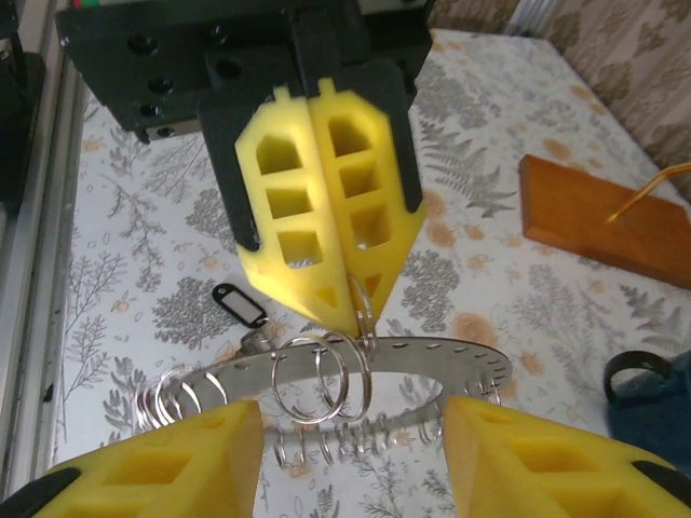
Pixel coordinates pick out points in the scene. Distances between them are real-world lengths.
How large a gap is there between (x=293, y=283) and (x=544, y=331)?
13.34 inches

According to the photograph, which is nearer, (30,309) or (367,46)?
(367,46)

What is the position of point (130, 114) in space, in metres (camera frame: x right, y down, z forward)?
(-0.062, -0.041, 0.119)

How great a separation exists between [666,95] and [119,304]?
2.350ft

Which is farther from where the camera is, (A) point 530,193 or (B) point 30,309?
(A) point 530,193

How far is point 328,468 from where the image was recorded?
10.91 inches

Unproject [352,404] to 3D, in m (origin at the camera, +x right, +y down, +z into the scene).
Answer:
(0.003, 0.105, 0.304)

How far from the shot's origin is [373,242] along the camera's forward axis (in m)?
0.119

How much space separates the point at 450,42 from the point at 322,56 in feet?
2.103

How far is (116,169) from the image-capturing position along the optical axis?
37.4cm

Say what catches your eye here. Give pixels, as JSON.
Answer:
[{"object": "keyring", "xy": [432, 362]}]

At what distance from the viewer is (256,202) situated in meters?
0.101

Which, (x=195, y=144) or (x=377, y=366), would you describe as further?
(x=195, y=144)

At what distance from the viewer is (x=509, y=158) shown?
515 millimetres

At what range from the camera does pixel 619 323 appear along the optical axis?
1.330 ft

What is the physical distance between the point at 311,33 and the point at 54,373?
0.961 feet

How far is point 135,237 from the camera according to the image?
340mm

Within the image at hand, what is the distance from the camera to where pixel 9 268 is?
306mm
